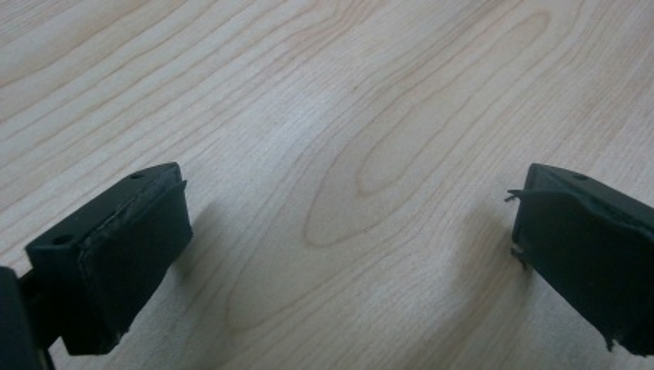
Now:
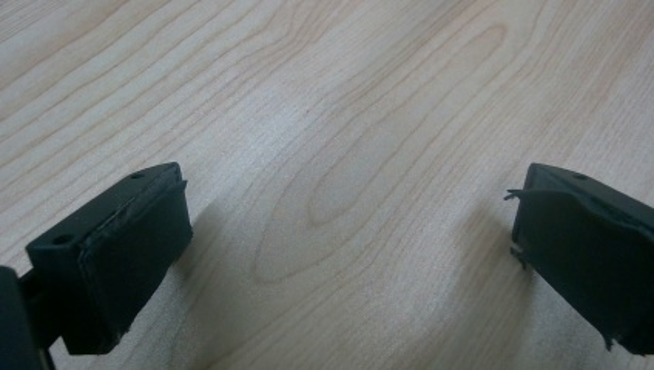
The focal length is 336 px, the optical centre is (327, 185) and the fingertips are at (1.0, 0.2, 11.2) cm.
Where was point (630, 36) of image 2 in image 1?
out of view
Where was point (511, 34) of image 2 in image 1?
[554, 21]
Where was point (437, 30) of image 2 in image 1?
[481, 15]
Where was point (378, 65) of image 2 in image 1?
[423, 47]
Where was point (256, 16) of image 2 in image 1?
out of view
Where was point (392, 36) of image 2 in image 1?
[437, 19]
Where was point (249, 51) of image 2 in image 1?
[297, 29]
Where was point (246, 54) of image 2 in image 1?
[293, 32]
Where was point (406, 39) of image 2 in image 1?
[451, 22]
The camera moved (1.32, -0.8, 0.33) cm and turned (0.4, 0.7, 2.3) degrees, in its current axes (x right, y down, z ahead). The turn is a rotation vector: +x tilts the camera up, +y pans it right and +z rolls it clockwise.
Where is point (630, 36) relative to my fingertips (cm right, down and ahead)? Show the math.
In image 1: out of view, so can't triangulate
Depth ≈ 12.4 cm
Right of the camera ≈ 11.3 cm
Down from the camera ≈ -5.6 cm
From the fingertips = (right, down, depth) - fingertips = (11.3, -5.6, 12.4) - (1.0, 0.2, 11.2) = (10.3, -5.8, 1.2) cm
Between the fingers? no
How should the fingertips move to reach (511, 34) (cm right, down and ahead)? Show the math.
In image 1: (554, 21)
Lens distortion: small
Without the rotation = (554, 21) rotated by (-0.4, -0.7, -2.3) degrees = (541, 16)
Parallax in x = 541 - 511 = 30 px
Pixels from centre = 541 - 327 = 214 px
Depth = (focal length * move right - pixels from centre * move ahead) / parallax = (336 * 1.32 - 214 * 0.33) / 30 = (443.52 - 70.62) / 30 = 372.9 / 30 = 12.4 cm
Right of the camera = (x - centre x) * depth / focal length = (511 - 327) * 12.4 / 336 = 6.8 cm
Down from the camera = (y - centre y) * depth / focal length = (34 - 185) * 12.4 / 336 = -5.6 cm
From the fingertips = (right, down, depth) - fingertips = (6.8, -5.6, 12.4) - (1.0, 0.2, 11.2) = (5.8, -5.8, 1.2) cm
Between the fingers? no
